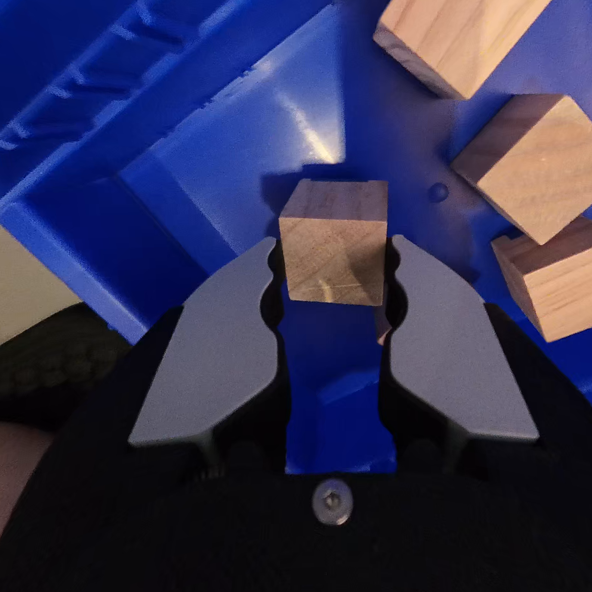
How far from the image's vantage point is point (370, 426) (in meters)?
0.205

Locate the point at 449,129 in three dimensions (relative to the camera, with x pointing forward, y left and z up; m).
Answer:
(0.140, -0.069, 0.075)

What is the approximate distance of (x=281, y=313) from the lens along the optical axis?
113 mm

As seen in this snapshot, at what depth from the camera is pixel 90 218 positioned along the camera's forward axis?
15.8 cm

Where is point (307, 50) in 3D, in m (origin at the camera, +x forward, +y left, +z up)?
(0.134, -0.005, 0.103)

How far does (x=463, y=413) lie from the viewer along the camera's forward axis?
0.065 metres

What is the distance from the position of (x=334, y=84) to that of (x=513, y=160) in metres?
0.080

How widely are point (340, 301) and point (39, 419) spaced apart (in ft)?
0.755

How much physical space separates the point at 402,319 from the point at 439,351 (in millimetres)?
17

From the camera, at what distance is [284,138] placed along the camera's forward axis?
0.155 m

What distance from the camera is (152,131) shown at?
5.79 inches

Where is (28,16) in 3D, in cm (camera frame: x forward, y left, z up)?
(6.5, 4.9, 5.2)

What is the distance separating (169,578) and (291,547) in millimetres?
15

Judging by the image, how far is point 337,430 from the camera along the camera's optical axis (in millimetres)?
221

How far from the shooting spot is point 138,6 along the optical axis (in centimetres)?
7.5

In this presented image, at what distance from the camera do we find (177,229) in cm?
18.7

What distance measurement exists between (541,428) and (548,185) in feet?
0.305
